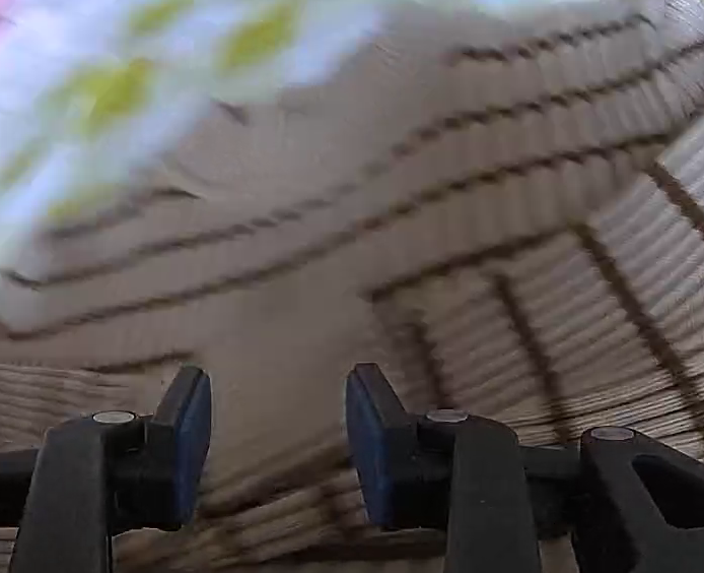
Locate the sweater and estimate the distance from the camera (cm). Format: JSON -> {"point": [631, 233], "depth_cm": 19.1}
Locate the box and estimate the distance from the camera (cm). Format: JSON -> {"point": null, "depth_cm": null}
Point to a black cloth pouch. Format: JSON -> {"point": null}
